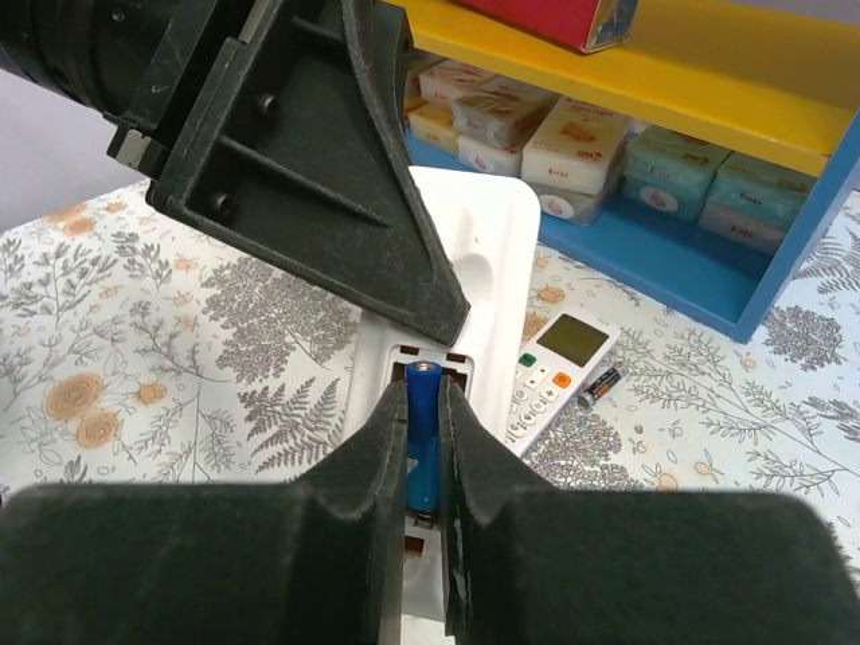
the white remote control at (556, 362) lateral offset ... right: 8.3 cm
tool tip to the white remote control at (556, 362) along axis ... 12.3 cm
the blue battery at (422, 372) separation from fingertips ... 1.3 cm
